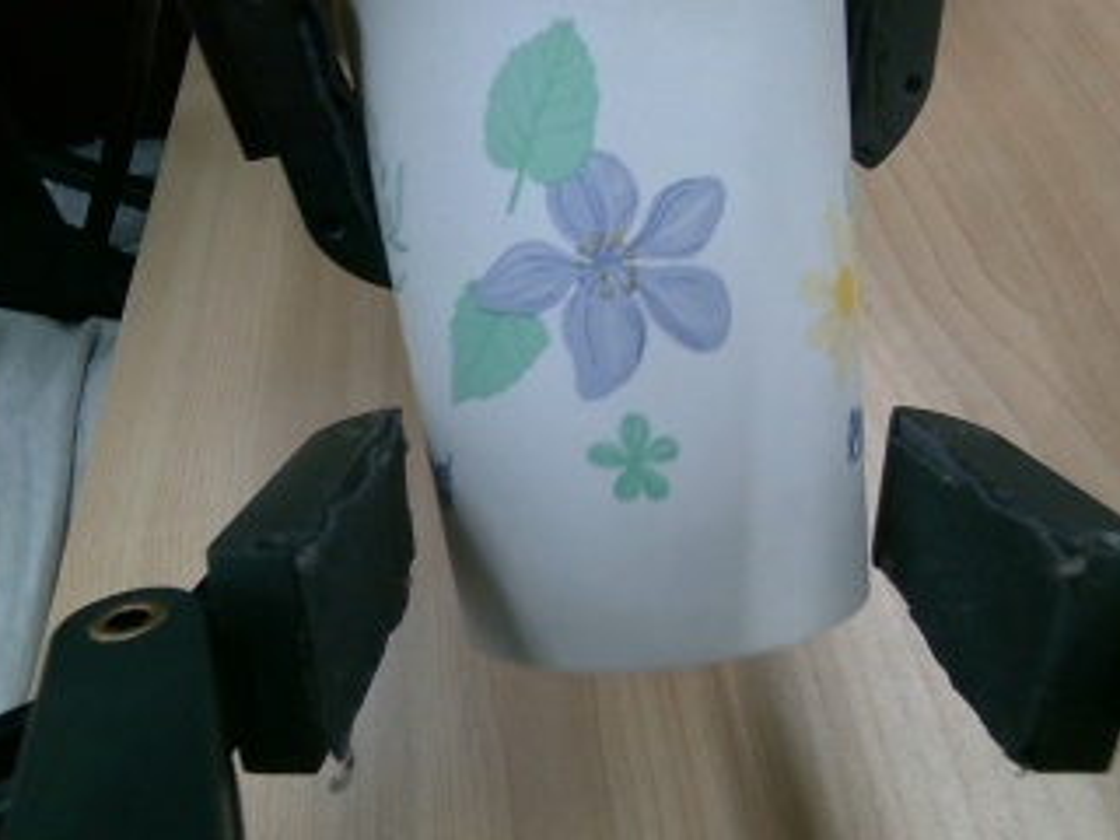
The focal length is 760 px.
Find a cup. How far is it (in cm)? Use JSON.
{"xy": [614, 166], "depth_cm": 6.5}
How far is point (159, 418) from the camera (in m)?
0.221
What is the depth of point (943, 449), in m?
0.077
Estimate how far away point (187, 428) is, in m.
0.217
